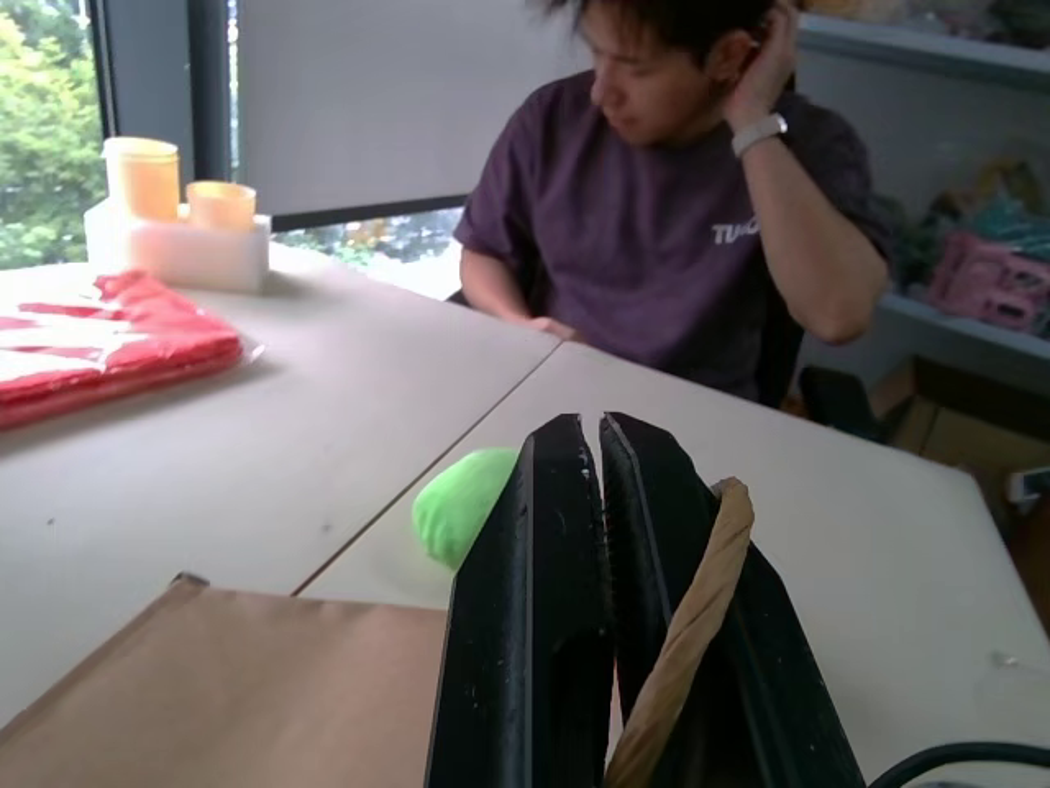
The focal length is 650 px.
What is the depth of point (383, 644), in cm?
28.2
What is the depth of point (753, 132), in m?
0.658
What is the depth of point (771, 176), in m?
0.660
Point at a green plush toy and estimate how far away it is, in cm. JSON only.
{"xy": [453, 504], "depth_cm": 31.8}
